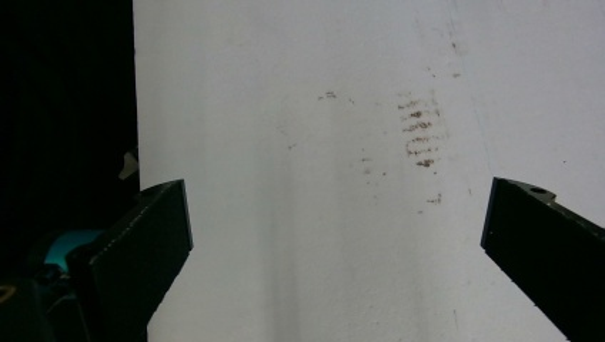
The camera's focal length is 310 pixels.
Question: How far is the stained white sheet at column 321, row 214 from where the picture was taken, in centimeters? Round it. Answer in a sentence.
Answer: The camera is 26 centimeters from the stained white sheet at column 321, row 214.

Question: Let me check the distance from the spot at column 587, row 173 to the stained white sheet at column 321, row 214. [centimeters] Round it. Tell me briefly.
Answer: approx 26 centimeters

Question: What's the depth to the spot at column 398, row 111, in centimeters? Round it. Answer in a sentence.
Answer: The camera is 28 centimeters from the spot at column 398, row 111.

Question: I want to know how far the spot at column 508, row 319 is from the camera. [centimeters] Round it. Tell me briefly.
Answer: Estimated at 26 centimeters.

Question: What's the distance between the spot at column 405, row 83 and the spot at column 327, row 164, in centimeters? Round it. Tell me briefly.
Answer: Roughly 11 centimeters.

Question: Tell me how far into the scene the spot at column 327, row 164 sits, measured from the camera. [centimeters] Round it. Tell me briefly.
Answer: Roughly 27 centimeters.

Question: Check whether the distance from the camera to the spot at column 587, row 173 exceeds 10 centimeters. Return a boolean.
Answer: true

